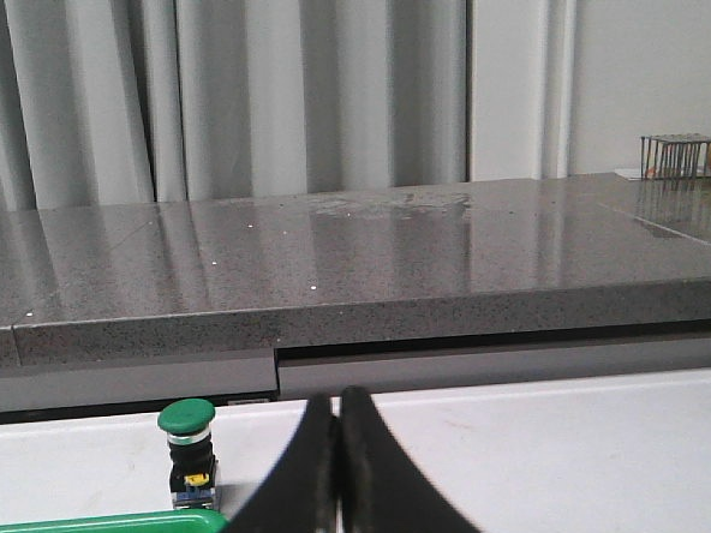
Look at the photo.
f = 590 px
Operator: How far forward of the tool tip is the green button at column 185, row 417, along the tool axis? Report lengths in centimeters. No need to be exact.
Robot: 24
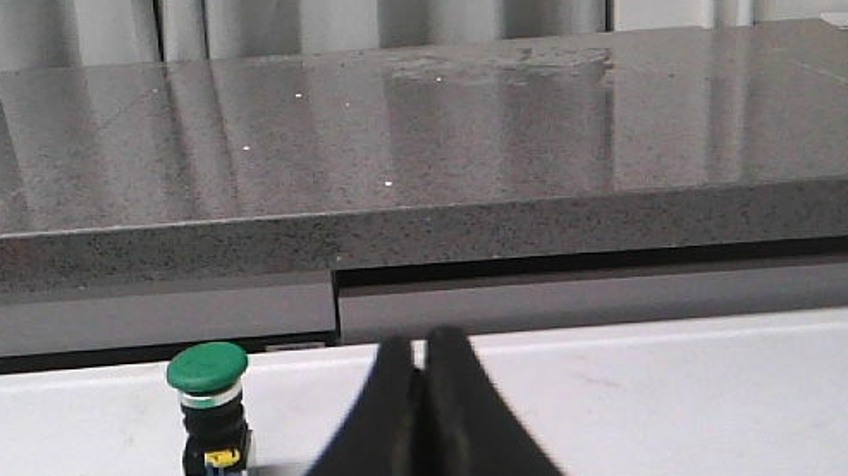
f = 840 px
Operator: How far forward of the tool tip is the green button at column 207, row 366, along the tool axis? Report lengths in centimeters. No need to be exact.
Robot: 24
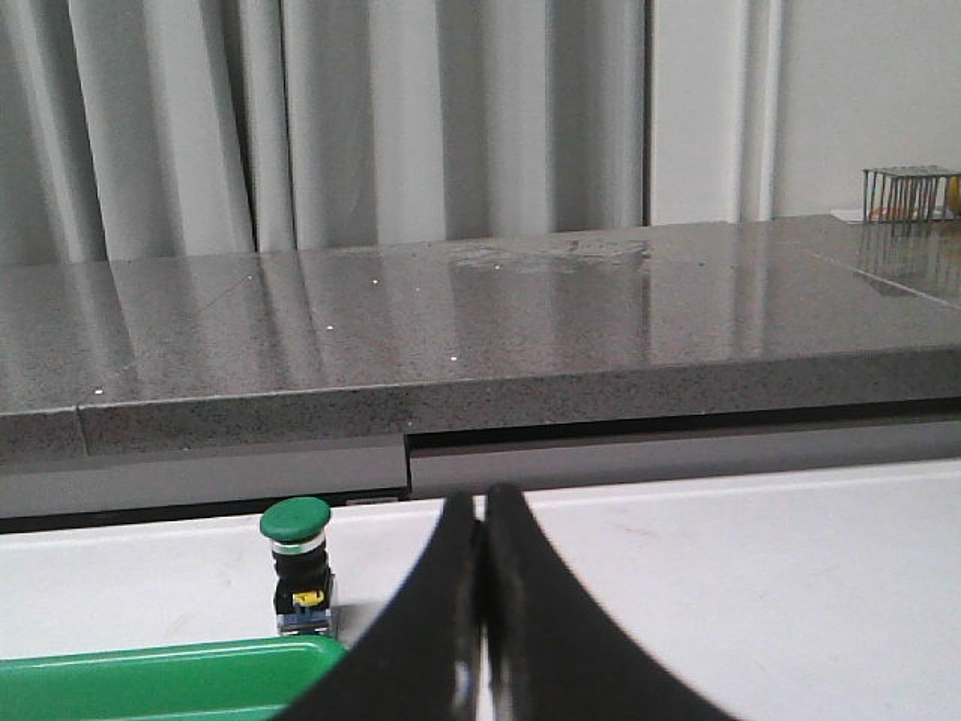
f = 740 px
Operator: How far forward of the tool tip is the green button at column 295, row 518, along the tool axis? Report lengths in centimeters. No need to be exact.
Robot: 24
